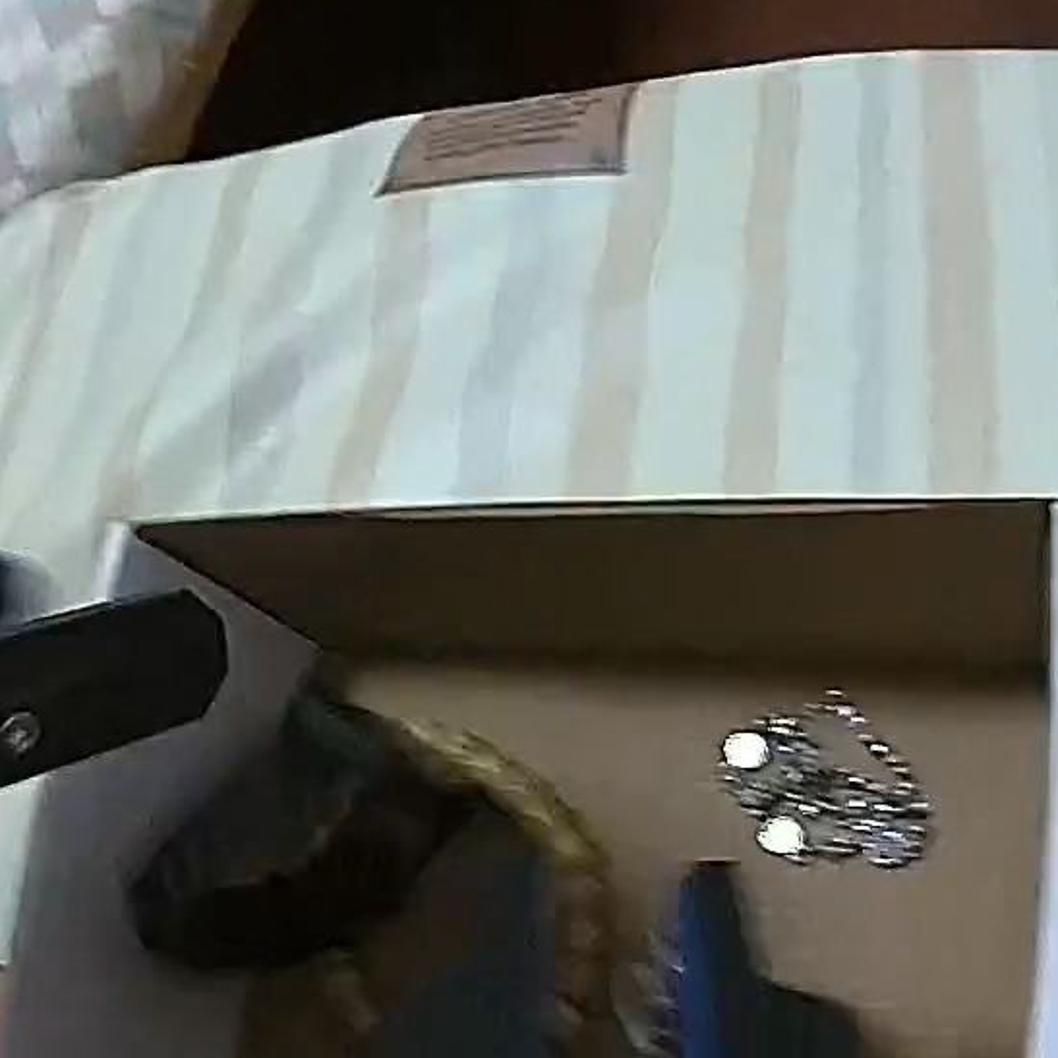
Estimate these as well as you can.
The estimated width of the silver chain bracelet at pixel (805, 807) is 31 millimeters.
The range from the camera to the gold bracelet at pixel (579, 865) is 237 millimeters.
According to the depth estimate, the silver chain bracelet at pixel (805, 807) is 227 millimeters from the camera.
